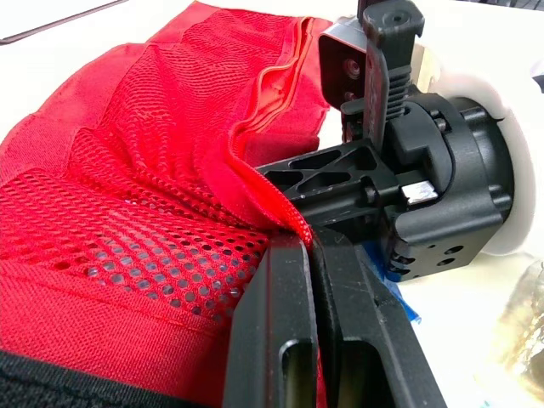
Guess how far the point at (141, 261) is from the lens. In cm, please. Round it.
I'd estimate 9 centimeters.
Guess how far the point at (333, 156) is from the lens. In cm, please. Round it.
I'd estimate 12 centimeters.
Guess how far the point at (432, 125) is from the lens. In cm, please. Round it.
I'd estimate 11 centimeters.
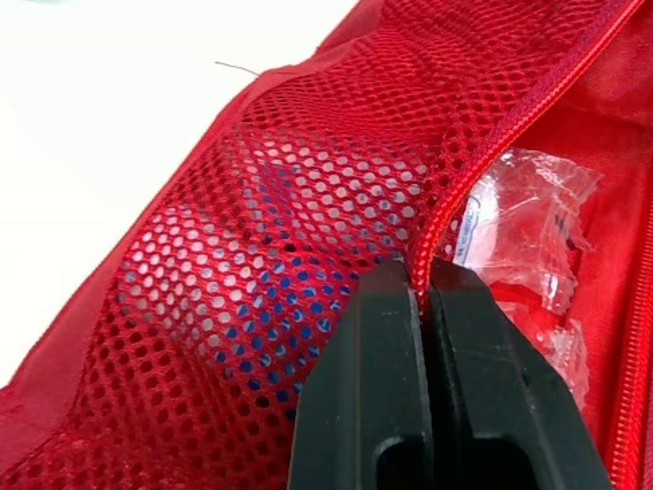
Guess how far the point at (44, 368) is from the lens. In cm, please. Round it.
I'd estimate 12 centimeters.
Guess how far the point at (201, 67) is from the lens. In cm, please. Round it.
I'd estimate 26 centimeters.
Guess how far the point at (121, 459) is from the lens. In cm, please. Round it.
I'd estimate 9 centimeters.
